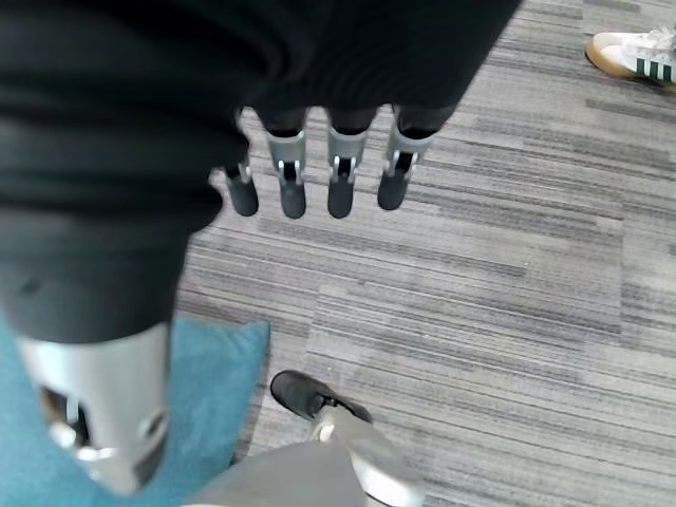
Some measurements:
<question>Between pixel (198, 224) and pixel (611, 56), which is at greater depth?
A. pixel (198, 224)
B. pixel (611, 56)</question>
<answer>B</answer>
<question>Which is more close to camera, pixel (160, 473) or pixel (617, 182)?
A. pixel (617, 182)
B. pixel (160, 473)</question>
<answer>B</answer>
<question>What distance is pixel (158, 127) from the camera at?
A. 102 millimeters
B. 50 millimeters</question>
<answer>B</answer>
